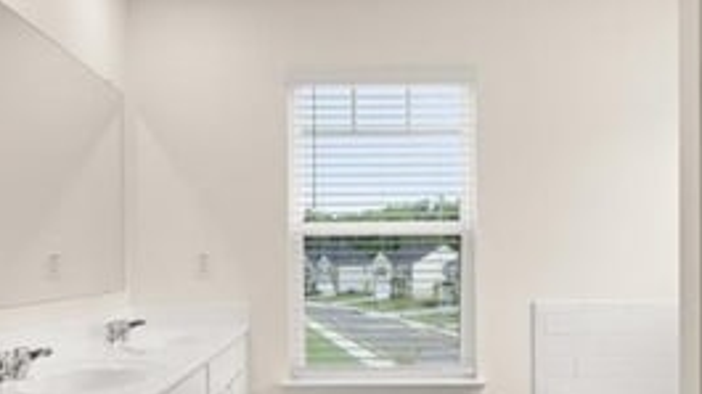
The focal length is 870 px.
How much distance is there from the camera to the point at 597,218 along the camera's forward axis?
13.6 feet

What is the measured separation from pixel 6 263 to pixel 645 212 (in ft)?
9.45

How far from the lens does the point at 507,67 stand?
4.20m

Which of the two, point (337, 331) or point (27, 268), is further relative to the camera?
point (337, 331)

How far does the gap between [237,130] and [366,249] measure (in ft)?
2.77

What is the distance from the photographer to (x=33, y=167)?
9.72ft

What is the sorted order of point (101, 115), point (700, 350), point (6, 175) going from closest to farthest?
point (700, 350), point (6, 175), point (101, 115)

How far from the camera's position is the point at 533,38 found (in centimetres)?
420

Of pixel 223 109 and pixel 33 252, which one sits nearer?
pixel 33 252

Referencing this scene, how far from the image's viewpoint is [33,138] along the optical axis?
9.75ft

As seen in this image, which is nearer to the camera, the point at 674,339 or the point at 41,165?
the point at 41,165

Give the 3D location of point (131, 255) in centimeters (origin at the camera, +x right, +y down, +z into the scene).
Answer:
(-103, 28, 410)

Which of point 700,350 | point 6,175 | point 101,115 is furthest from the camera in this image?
point 101,115

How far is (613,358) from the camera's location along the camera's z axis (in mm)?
4070

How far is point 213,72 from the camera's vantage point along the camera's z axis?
166 inches

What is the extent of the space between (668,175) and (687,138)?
211 centimetres

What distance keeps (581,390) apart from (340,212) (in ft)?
4.67

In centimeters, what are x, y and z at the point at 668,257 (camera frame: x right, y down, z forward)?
(153, 30, 417)

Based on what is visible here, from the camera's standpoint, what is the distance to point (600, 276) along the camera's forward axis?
414 cm

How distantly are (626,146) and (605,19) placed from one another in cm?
61

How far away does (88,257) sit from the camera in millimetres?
3486

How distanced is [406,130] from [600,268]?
1136 millimetres

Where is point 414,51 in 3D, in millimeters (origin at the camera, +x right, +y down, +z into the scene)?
(302, -683, 4201)
